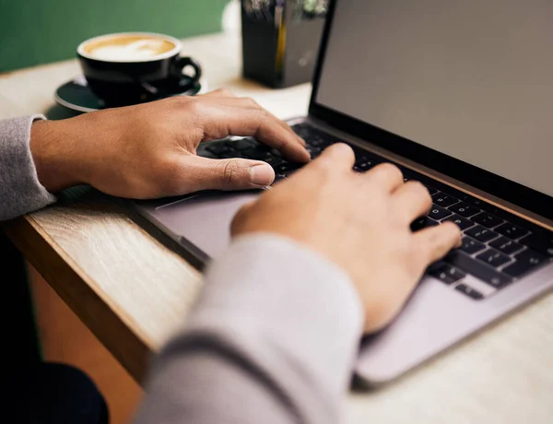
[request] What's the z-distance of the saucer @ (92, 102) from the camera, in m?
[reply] 0.726 m
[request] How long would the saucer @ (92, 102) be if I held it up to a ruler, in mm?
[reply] 141 mm
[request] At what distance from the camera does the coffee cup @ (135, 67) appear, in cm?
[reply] 69.8 cm
